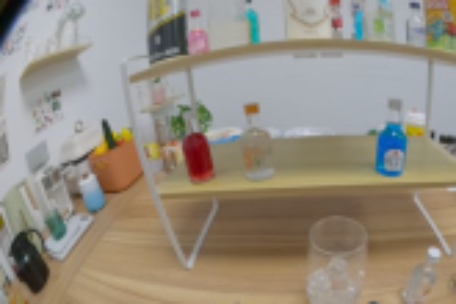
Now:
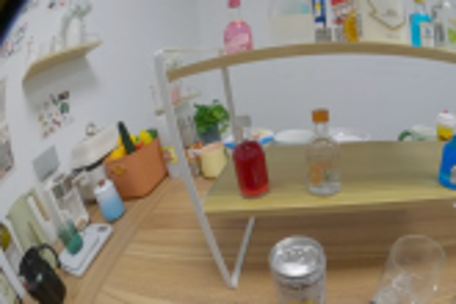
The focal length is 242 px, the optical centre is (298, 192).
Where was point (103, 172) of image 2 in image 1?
[87, 166]
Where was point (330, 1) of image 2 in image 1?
hidden
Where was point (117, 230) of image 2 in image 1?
[97, 220]
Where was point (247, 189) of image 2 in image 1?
[194, 176]
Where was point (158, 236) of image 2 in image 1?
[132, 224]
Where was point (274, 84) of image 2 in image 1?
[258, 86]
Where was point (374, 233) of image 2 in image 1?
hidden
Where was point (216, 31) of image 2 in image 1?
hidden
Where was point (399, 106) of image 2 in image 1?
[381, 109]
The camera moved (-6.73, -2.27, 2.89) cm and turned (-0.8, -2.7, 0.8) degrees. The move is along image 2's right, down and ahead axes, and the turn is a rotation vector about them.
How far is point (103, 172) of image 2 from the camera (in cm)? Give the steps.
Match in image 1: (87, 166)
Lens distortion: too large to triangulate
Depth by eye ≈ 59.1 cm
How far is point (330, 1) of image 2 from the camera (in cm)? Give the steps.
Match in image 1: hidden, so can't triangulate
Depth by eye ≈ 146.0 cm
